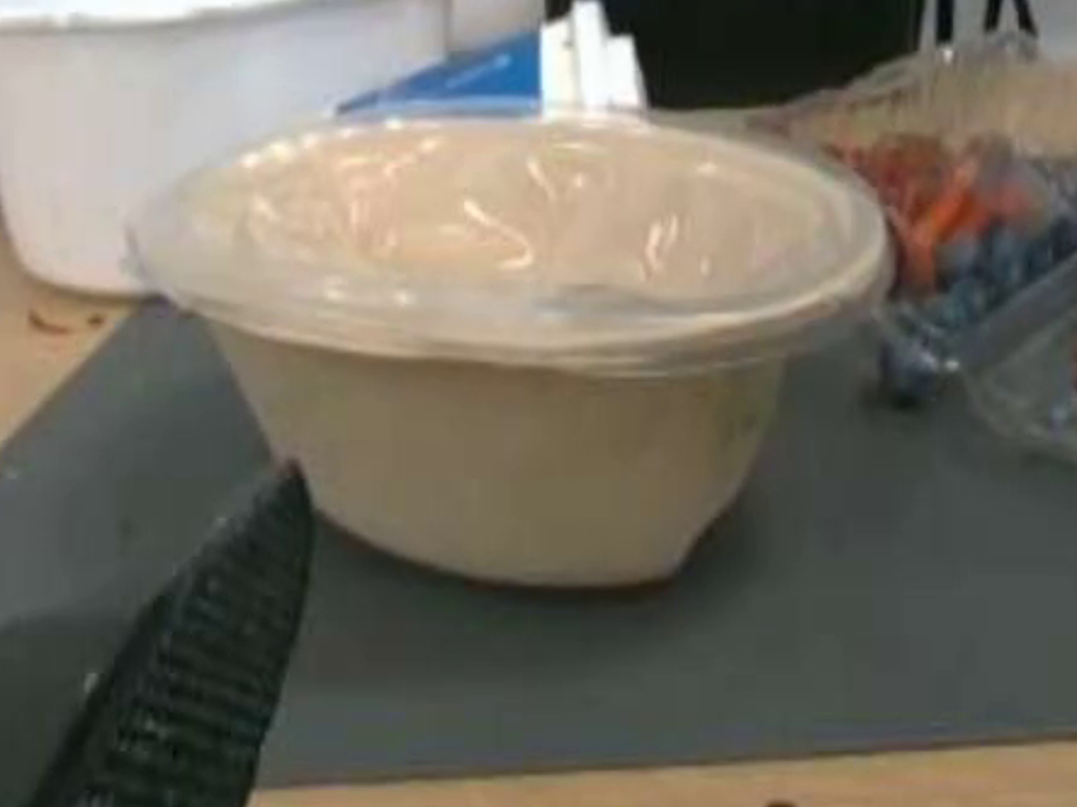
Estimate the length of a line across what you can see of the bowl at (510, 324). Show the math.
Physical size ≈ 13.6 cm
Edges: (510, 117), (510, 582)
Size in pixels = 582 − 117 = 465 px
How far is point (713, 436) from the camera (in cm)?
27.7
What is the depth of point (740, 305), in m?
0.25
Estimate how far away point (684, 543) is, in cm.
29.6
